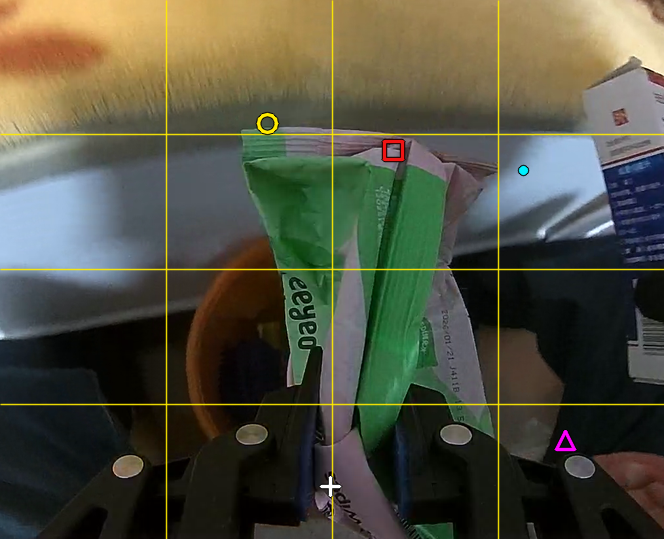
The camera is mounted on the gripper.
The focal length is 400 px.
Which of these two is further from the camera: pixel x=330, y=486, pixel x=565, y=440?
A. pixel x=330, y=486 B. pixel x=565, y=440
B

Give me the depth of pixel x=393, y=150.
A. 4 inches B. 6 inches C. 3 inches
A

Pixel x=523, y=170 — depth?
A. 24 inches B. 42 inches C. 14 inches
C

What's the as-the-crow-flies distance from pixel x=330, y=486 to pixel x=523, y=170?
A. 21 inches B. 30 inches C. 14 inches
C

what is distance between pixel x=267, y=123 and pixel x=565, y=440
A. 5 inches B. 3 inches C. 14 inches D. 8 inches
C

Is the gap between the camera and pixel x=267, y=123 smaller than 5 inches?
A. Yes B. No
B

